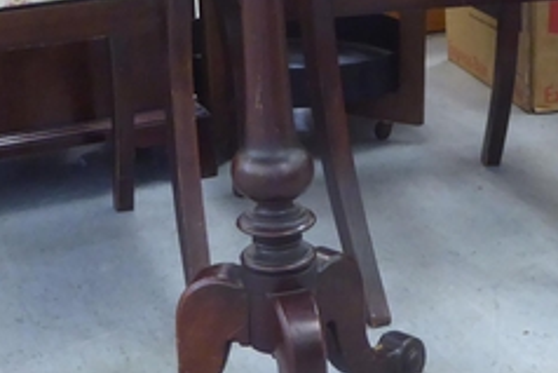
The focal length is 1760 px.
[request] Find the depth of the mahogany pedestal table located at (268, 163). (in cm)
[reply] Looks like 173.8 centimeters.
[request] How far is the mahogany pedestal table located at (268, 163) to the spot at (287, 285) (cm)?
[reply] 12.3 centimeters or so.
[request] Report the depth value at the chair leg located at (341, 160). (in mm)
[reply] About 2031 millimeters.
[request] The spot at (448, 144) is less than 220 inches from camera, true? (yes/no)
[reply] Yes
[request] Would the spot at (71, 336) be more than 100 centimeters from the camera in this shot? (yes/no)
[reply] Yes
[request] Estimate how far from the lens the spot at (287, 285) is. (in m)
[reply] It's 1.750 meters away.
